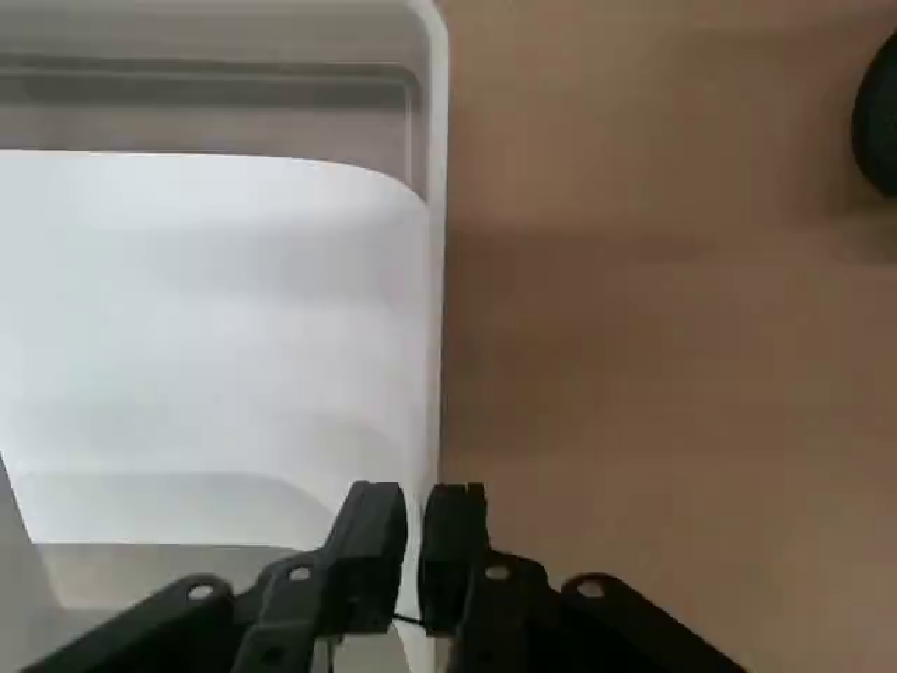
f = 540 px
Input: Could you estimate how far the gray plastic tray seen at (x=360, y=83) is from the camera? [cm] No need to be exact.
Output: 22
